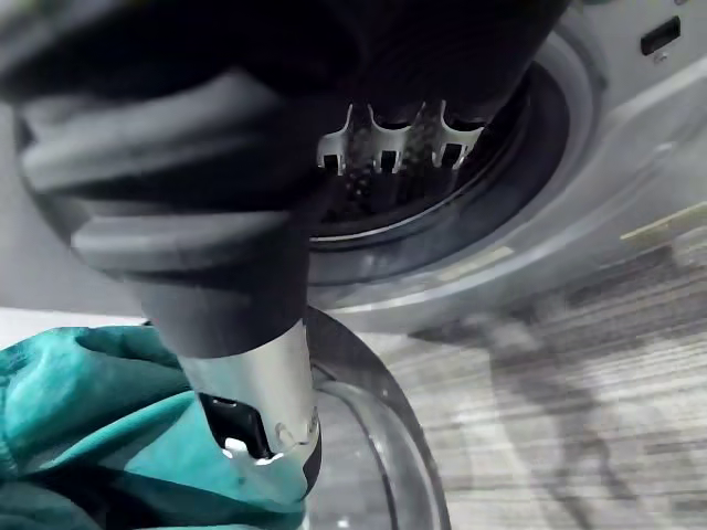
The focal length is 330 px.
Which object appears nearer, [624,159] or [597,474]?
[624,159]

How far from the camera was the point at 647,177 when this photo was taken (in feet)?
0.954

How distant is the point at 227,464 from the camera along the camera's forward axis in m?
0.127

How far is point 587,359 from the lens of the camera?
0.510m

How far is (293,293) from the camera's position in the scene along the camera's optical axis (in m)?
0.064

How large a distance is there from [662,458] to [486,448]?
238 mm

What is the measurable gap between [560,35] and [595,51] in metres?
0.026

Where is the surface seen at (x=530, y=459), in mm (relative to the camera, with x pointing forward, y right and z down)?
(542, 302, 298)

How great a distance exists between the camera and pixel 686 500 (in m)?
0.416

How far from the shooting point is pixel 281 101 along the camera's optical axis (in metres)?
0.046

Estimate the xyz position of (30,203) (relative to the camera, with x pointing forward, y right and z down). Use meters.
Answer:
(0.162, -0.154, -0.036)

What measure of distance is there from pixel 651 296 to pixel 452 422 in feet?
1.232

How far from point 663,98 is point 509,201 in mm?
123

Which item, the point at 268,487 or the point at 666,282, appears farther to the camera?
the point at 666,282

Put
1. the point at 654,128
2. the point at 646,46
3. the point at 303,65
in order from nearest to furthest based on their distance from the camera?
the point at 303,65 → the point at 646,46 → the point at 654,128

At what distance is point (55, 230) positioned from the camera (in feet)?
0.402

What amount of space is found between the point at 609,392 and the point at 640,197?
31.5 cm

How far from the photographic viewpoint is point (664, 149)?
0.844 ft

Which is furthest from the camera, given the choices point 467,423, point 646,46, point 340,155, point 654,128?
point 467,423

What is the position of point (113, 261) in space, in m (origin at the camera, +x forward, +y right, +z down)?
(0.055, -0.038, -0.003)

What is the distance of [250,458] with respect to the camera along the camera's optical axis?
0.076 metres

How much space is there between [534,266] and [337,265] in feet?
0.824
